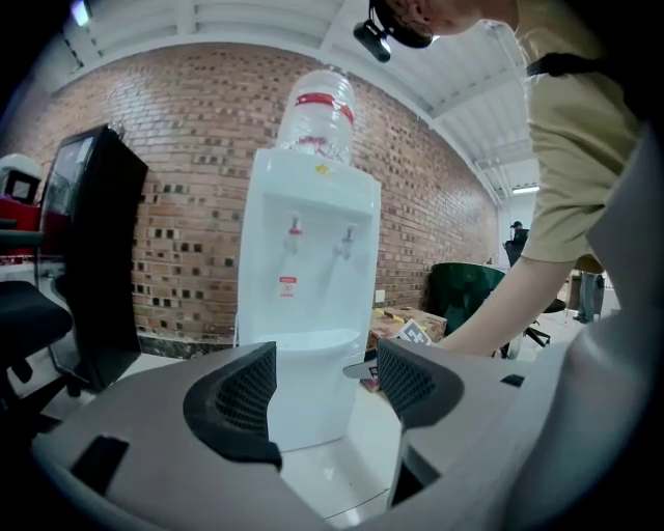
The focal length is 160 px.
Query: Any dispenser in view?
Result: Yes
